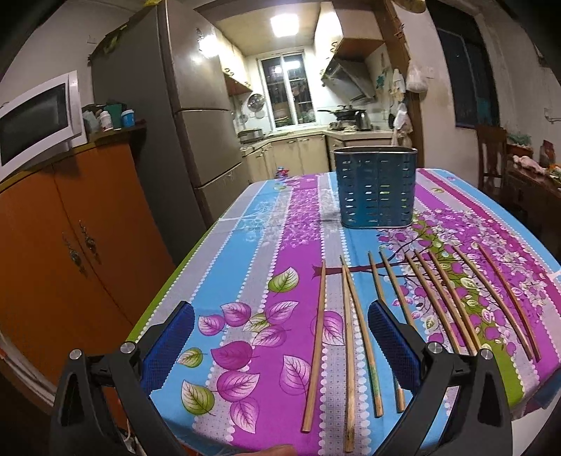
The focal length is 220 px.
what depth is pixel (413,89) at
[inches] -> 39.3 in
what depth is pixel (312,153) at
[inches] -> 116.9 in
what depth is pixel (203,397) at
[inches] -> 6.5 in
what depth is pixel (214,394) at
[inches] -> 6.6 in
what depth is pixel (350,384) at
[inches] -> 6.1 in
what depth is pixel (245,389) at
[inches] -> 6.8 in
